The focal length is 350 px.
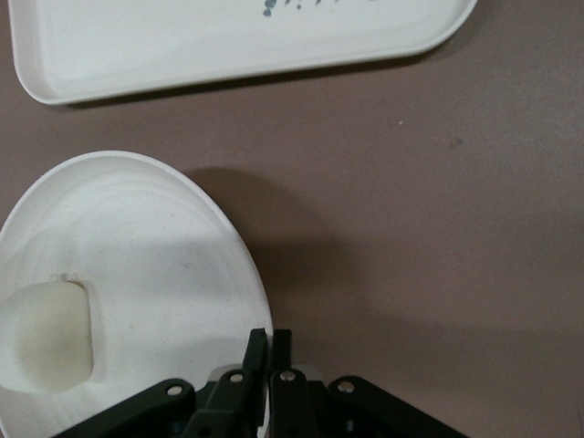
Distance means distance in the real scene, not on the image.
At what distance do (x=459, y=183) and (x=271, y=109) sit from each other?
11.3 centimetres

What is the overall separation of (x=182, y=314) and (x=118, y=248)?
53 millimetres

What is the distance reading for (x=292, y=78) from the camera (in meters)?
0.20

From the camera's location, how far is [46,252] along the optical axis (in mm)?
204

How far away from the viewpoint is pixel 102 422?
0.10 m

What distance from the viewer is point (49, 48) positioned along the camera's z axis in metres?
0.25

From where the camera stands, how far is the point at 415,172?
0.19 meters

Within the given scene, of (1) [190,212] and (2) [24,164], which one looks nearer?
(1) [190,212]

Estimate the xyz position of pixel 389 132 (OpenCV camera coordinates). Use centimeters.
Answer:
(5.2, -4.8, 19.2)

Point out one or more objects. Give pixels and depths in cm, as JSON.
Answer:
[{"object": "plate", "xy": [155, 246], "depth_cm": 19.4}, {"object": "bun", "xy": [44, 337], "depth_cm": 18.4}]

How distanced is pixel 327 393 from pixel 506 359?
12.7 centimetres

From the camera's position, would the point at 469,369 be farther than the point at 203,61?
No

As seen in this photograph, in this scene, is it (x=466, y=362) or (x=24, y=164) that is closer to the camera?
(x=466, y=362)

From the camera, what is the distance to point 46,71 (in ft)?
0.82

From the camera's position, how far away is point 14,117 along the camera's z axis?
0.27m

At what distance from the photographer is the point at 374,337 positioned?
203 mm

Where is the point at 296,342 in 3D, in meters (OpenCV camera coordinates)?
(0.001, 0.074, 0.214)

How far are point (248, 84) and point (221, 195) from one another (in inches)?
2.72
